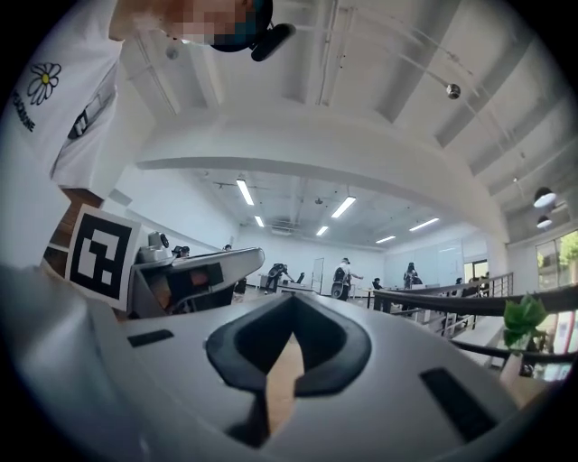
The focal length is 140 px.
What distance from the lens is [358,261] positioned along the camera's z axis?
5.628 metres

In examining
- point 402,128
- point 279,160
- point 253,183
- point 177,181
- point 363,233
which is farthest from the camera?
point 363,233

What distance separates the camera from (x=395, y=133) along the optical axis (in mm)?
1597

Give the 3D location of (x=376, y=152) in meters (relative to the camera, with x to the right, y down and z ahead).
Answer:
(1.060, -0.948, 1.420)

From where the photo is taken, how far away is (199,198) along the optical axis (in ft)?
11.568

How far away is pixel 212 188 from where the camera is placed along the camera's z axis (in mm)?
3871

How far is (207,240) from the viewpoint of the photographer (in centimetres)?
416.6

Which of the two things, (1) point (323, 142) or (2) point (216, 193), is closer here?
(1) point (323, 142)

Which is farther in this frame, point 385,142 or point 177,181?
point 177,181

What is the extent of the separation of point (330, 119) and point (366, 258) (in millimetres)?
5802

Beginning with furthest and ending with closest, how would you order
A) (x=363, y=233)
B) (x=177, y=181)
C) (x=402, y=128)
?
1. (x=363, y=233)
2. (x=177, y=181)
3. (x=402, y=128)

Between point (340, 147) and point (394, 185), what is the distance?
0.756m

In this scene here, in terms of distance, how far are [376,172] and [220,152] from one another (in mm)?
1739

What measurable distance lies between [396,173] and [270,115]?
176.3cm

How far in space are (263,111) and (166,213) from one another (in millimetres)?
2960

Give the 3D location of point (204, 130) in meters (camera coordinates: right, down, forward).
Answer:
(-1.172, -1.311, 1.419)

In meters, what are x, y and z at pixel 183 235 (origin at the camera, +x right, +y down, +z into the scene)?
(-2.932, 0.231, 3.142)

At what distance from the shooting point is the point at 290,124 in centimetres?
146.5

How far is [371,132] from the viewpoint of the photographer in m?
1.537

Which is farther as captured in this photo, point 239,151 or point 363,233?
point 363,233

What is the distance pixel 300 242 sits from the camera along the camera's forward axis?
588.6 cm

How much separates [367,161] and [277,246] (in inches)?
192.44

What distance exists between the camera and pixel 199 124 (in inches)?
57.57
